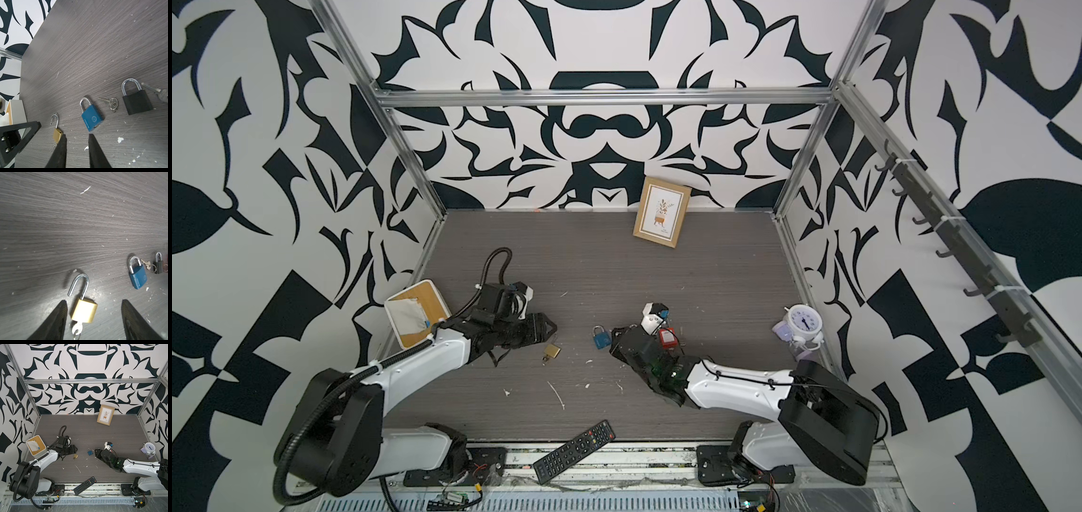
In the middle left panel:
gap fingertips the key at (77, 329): 7.8 centimeters
